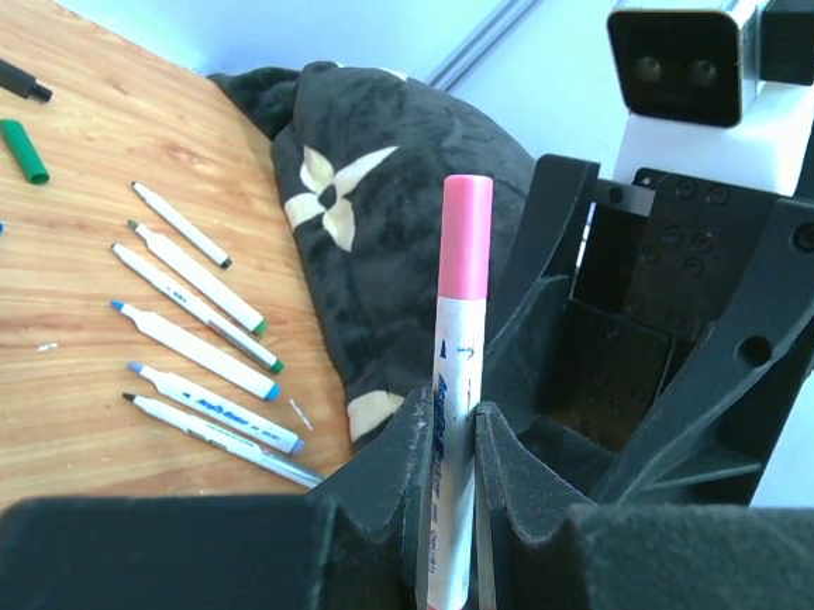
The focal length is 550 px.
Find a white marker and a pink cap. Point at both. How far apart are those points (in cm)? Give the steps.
White marker: at (164, 210), depth: about 39.5 cm
Pink cap: at (468, 196), depth: about 13.0 cm
Gap in the image plane: about 22.5 cm
Depth gap = 39.5 - 13.0 = 26.5 cm
Total distance = sqrt(gap in the image plane^2 + depth gap^2) = sqrt(22.5^2 + 26.5^2) = 34.8 cm
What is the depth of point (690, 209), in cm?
17.0
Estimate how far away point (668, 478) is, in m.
0.15
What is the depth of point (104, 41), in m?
0.48
